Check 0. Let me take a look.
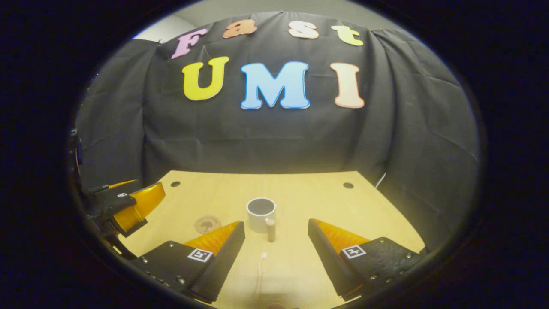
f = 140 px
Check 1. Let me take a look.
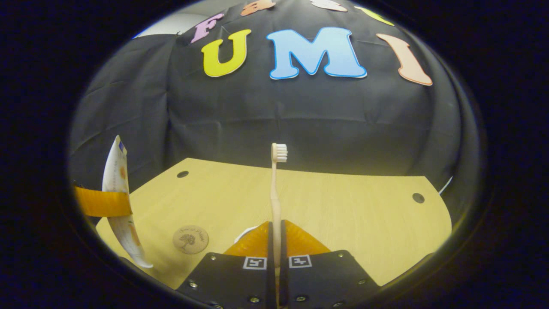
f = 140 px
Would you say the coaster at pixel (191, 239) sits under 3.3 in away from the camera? Nope.
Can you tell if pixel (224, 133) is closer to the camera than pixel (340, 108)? Nope.
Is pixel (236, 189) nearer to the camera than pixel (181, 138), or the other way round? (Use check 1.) Pixel (236, 189).
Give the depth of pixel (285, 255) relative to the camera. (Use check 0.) Approx. 10.5 in.
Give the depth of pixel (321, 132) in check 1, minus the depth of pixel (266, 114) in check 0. -8.3 in.
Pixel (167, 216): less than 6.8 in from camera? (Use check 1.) Nope.
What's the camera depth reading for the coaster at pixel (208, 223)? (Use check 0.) Approx. 14.3 in.
